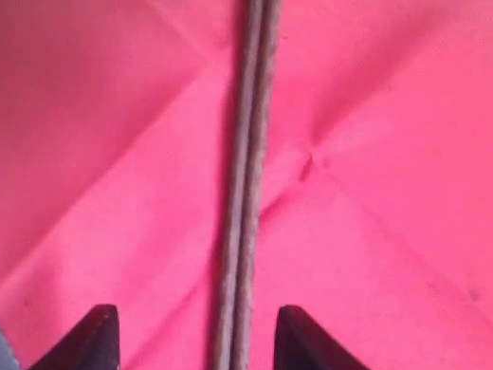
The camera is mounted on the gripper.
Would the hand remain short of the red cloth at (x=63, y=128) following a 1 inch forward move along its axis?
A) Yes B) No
A
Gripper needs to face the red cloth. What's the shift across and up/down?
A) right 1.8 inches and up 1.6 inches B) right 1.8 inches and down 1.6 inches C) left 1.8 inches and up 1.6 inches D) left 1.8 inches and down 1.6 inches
C
